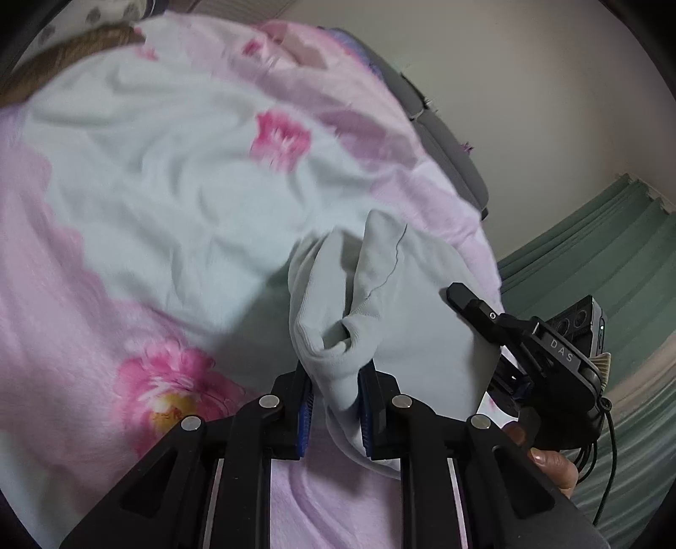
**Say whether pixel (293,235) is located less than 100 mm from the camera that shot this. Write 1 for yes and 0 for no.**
0

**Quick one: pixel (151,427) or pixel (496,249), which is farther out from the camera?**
Pixel (496,249)

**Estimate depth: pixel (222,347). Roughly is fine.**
140 mm

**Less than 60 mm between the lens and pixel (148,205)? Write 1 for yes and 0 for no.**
0

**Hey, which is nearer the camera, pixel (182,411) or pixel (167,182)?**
Pixel (182,411)

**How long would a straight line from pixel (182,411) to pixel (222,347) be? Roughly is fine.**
46 mm

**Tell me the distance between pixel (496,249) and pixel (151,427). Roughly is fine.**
2659 mm

